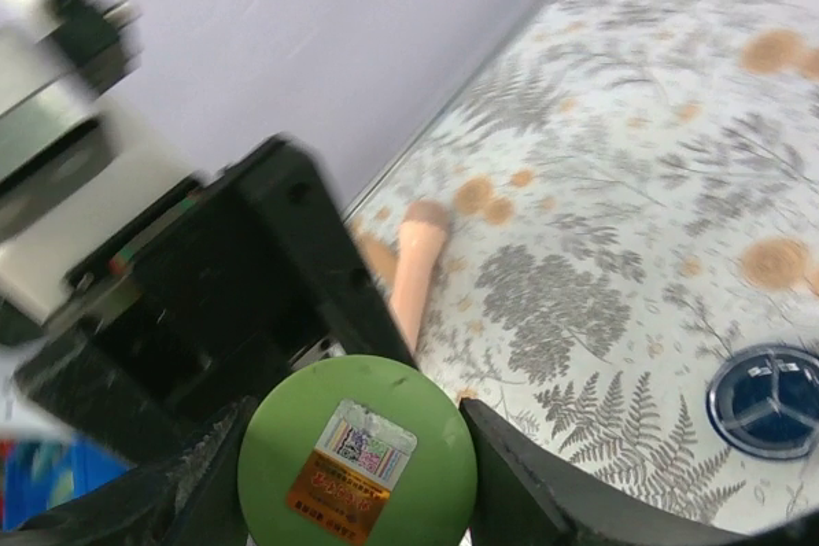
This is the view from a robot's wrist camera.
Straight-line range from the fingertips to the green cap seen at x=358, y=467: 1.2 inches.
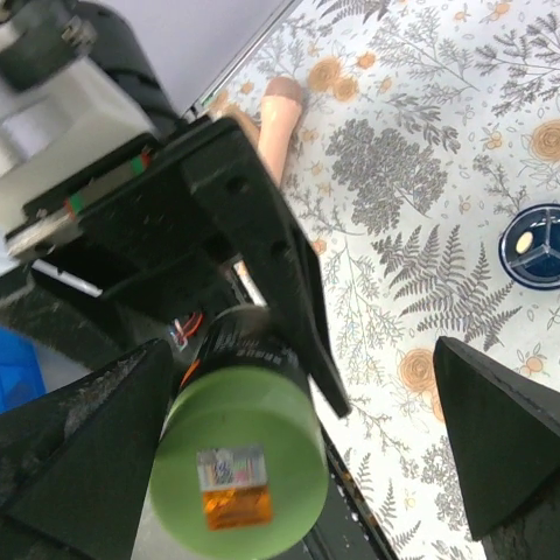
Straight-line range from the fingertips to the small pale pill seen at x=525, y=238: 13.5 inches.
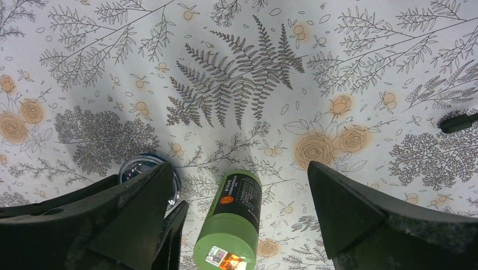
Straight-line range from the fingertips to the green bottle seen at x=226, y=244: 2.8 inches.
